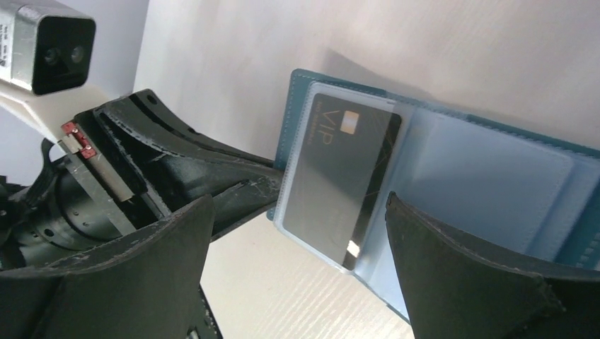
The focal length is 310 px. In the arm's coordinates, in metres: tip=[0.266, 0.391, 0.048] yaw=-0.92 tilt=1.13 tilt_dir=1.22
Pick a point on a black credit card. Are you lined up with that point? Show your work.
Black credit card: pixel (349, 139)
Going straight down, the gripper lands at: (333, 199)
Error right in the image ~ 0.011 m
Error up in the image ~ 0.032 m
Image right, in the arm's axes = (cos(yaw), sin(yaw)) = (cos(-0.92), sin(-0.92)) = (0.606, -0.796)
Image up, in the arm's axes = (-sin(yaw), cos(yaw)) = (0.796, 0.606)
Move = error right * image right + error up * image up = 0.011 * (0.606, -0.796) + 0.032 * (0.796, 0.606) = (0.032, 0.011) m
New position = tip + move = (0.266, 0.391) + (0.032, 0.011) = (0.298, 0.402) m
Length of the move = sqrt(0.032**2 + 0.011**2) = 0.034 m
Lined up (within 0.02 m)? 0.034 >= 0.02, so no
